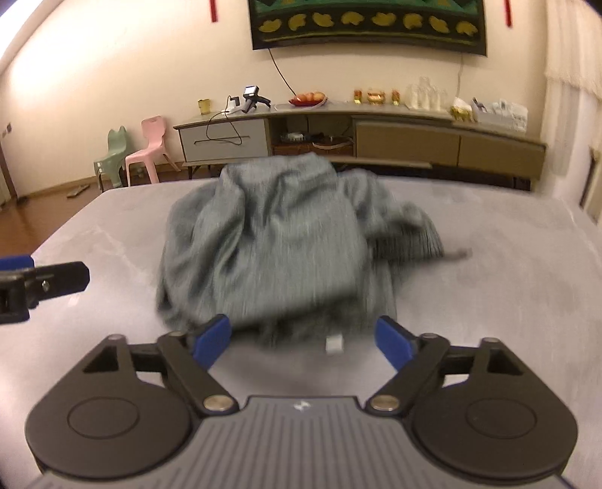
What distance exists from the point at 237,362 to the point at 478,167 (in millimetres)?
1637

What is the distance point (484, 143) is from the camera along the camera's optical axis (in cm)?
122.5

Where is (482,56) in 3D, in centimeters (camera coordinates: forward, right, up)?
(114.0, 111.9, 127.6)

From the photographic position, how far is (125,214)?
490 millimetres

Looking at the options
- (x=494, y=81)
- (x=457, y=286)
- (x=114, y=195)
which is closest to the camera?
(x=457, y=286)

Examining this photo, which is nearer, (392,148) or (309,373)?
(309,373)

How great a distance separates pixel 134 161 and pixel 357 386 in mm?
2256

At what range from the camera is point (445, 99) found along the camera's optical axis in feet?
4.557

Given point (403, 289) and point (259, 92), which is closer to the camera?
point (403, 289)

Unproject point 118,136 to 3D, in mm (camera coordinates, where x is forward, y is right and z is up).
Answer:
(1937, -1644, 1105)

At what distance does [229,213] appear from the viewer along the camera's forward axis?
0.233 m

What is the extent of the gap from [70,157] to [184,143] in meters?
1.974

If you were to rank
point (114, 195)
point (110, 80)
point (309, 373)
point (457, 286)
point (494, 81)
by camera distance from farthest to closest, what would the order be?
point (110, 80), point (494, 81), point (114, 195), point (457, 286), point (309, 373)

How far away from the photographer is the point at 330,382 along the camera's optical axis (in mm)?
193

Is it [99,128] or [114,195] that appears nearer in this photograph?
[114,195]

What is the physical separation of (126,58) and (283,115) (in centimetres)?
157.3

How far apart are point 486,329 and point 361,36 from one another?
1.695 meters

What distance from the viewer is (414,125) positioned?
129.0 cm

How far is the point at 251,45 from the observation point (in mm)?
1420

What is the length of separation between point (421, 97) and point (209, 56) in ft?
4.670

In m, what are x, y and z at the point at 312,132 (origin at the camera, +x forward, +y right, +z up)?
(1.638, 0.053, 0.800)

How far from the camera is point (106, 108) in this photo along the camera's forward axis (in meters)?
1.813

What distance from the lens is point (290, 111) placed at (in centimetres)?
142.3
